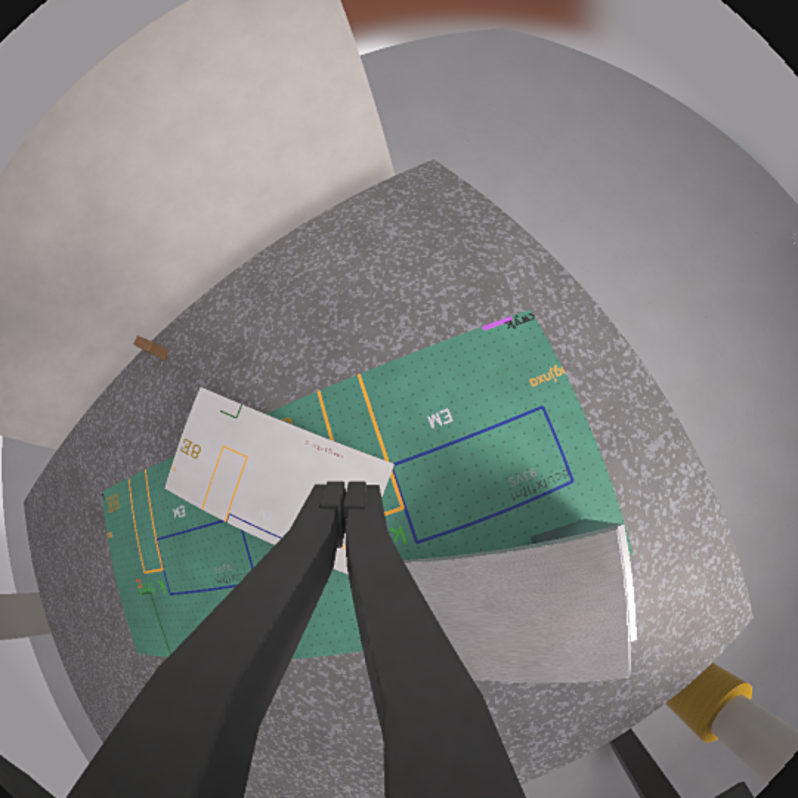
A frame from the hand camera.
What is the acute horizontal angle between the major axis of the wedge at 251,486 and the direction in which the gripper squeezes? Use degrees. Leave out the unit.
21
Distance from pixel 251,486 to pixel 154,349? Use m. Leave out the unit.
0.272
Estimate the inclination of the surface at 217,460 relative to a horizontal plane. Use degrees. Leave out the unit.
16
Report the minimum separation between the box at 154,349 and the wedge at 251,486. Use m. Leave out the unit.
0.166
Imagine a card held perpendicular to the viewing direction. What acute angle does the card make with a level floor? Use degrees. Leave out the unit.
19
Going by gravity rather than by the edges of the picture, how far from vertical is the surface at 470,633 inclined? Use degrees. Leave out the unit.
59
